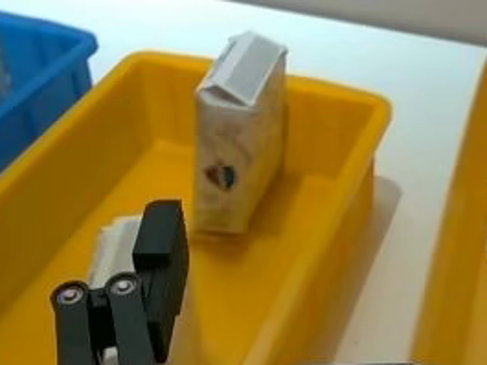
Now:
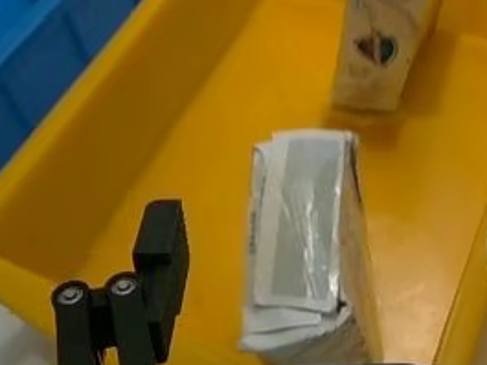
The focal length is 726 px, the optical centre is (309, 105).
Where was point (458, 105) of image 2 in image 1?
[297, 228]
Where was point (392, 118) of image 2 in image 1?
[240, 238]
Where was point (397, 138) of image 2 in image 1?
[244, 254]
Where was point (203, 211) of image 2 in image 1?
hidden
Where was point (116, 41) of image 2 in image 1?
[10, 169]
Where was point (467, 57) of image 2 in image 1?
[308, 192]
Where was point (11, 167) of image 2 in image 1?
out of view
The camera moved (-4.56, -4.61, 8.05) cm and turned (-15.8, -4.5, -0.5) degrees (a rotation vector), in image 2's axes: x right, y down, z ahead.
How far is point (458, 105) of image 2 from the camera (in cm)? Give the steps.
Match in image 1: (297, 228)
Lens distortion: small
Corrected for the turn = (297, 228) rotated by (15.8, 4.5, 0.5) degrees = (354, 26)
Shift in x = 354 − 458 = -104 px
Pixels from centre = 354 − 309 = 45 px
Depth = (focal length × move right − pixels from centre × move ahead) ÷ shift = (726 × (-4.56) − 45 × 8.05) ÷ (-104) = (-3310.56 − 362.25) ÷ (-104) = -3672.81 ÷ (-104) = 35.3 cm
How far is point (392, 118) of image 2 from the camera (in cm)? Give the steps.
Match in image 1: (240, 238)
Lens distortion: small
Corrected for the turn = (240, 238) rotated by (15.8, 4.5, 0.5) degrees = (298, 36)
Shift in x = 298 − 392 = -94 px
Pixels from centre = 298 − 309 = -11 px
Depth = (focal length × move right − pixels from centre × move ahead) ÷ shift = (726 × (-4.56) − (-11) × 8.05) ÷ (-94) = (-3310.56 − (-88.55)) ÷ (-94) = -3222.01 ÷ (-94) = 34.3 cm
